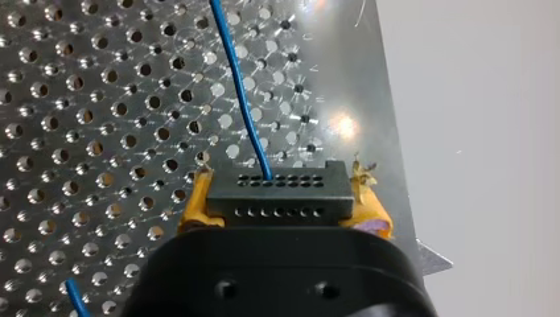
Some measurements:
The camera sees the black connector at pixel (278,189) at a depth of 4.7 inches.
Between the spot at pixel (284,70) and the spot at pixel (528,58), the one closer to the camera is the spot at pixel (284,70).
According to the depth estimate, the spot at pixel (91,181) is 9.7 inches from the camera.
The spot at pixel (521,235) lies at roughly 13.1 inches from the camera.
